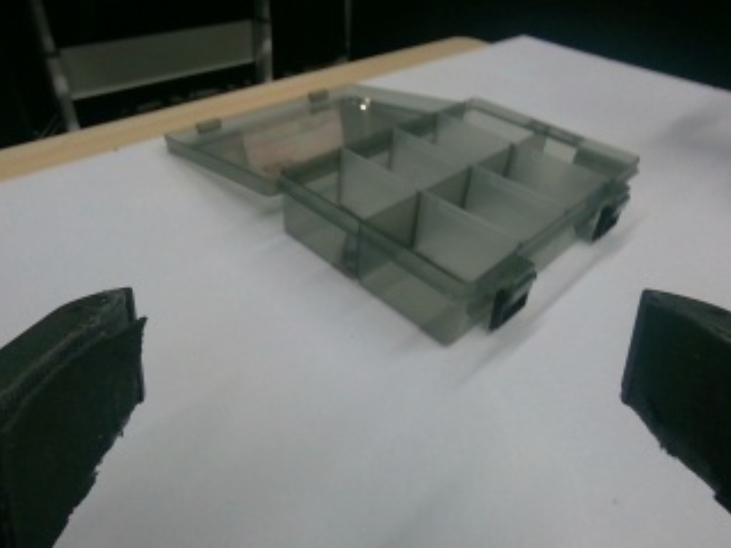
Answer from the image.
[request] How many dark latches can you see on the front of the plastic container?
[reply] Two latches
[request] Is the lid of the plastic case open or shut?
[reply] The lid is open, folded back onto the table.
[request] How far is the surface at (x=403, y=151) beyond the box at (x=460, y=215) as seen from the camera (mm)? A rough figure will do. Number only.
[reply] 74
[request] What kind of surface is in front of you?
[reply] It is a flat white tabletop with a light wood-coloured strip along its far edge.
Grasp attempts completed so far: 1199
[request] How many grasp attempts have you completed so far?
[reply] I have completed 1199 grasp attempts so far.
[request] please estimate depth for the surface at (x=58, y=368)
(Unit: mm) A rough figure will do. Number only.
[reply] 62
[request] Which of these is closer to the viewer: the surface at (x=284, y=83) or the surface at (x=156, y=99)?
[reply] surface at (x=284, y=83)
